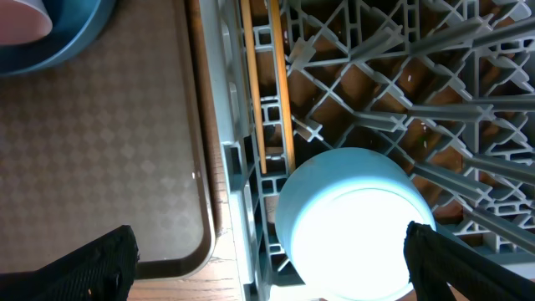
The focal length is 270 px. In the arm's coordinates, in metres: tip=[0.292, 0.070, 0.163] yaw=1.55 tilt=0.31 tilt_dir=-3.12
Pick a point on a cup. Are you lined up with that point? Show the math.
Cup: at (352, 201)
Where the gripper would land: (268, 167)
Error right in the image ≈ 0.054 m
Error up in the image ≈ -0.008 m
Image right, in the arm's axes = (cos(yaw), sin(yaw)) = (cos(1.55), sin(1.55)) = (0.021, 1.000)
Image up, in the arm's axes = (-sin(yaw), cos(yaw)) = (-1.000, 0.021)
Move = error right × image right + error up × image up = 0.054 × (0.021, 1.000) + (-0.008) × (-1.000, 0.021) = (0.009, 0.054) m
New position = tip + move = (0.292, 0.070) + (0.009, 0.054) = (0.301, 0.124) m
Distance to move = √(0.009² + 0.054²) = 0.055 m
Lined up (within 0.02 m)? 0.055 ≥ 0.02, so no
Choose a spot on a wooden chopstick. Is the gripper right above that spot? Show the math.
Wooden chopstick: at (261, 130)
Where the gripper would land: (268, 167)
Error right in the image ≈ -0.006 m
Error up in the image ≈ 0.034 m
Image right, in the arm's axes = (cos(yaw), sin(yaw)) = (cos(1.55), sin(1.55)) = (0.021, 1.000)
Image up, in the arm's axes = (-sin(yaw), cos(yaw)) = (-1.000, 0.021)
Move = error right × image right + error up × image up = -0.006 × (0.021, 1.000) + 0.034 × (-1.000, 0.021) = (-0.034, -0.005) m
New position = tip + move = (0.292, 0.070) + (-0.034, -0.005) = (0.258, 0.065) m
Distance to move = √((-0.034)² + (-0.005)²) = 0.034 m
Lined up (within 0.02 m)? 0.034 ≥ 0.02, so no
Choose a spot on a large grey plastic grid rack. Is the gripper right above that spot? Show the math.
Large grey plastic grid rack: at (471, 33)
Where the gripper would land: (268, 167)
Error right in the image ≈ 0.125 m
Error up in the image ≈ 0.098 m
Image right, in the arm's axes = (cos(yaw), sin(yaw)) = (cos(1.55), sin(1.55)) = (0.021, 1.000)
Image up, in the arm's axes = (-sin(yaw), cos(yaw)) = (-1.000, 0.021)
Move = error right × image right + error up × image up = 0.125 × (0.021, 1.000) + 0.098 × (-1.000, 0.021) = (-0.095, 0.127) m
New position = tip + move = (0.292, 0.070) + (-0.095, 0.127) = (0.197, 0.197) m
Distance to move = √((-0.095)² + 0.127²) = 0.159 m
Lined up (within 0.02 m)? 0.159 ≥ 0.02, so no
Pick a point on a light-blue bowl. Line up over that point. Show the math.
Light-blue bowl: at (78, 16)
Where the gripper would land: (268, 167)
Error right in the image ≈ -0.172 m
Error up in the image ≈ 0.136 m
Image right, in the arm's axes = (cos(yaw), sin(yaw)) = (cos(1.55), sin(1.55)) = (0.021, 1.000)
Image up, in the arm's axes = (-sin(yaw), cos(yaw)) = (-1.000, 0.021)
Move = error right × image right + error up × image up = -0.172 × (0.021, 1.000) + 0.136 × (-1.000, 0.021) = (-0.140, -0.169) m
New position = tip + move = (0.292, 0.070) + (-0.140, -0.169) = (0.152, -0.099) m
Distance to move = √((-0.140)² + (-0.169)²) = 0.219 m
Lined up before moving (within 0.02 m)? 0.219 ≥ 0.02, so no
